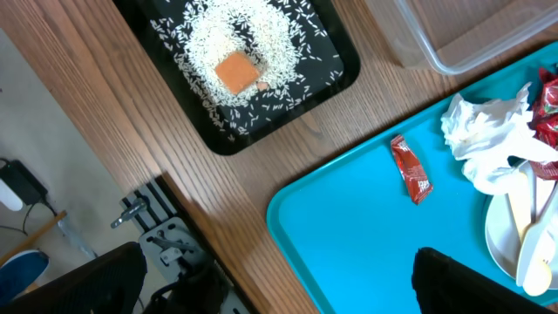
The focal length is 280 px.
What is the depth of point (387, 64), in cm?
32.2
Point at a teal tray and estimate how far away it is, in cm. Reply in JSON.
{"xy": [350, 227], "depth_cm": 36.6}
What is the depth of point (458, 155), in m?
0.306
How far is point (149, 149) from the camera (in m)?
0.362
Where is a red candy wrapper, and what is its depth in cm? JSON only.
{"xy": [419, 187], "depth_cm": 33.2}
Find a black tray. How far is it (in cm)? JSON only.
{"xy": [285, 114], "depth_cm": 33.9}
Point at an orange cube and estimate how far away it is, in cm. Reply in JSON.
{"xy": [237, 71], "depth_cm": 30.5}
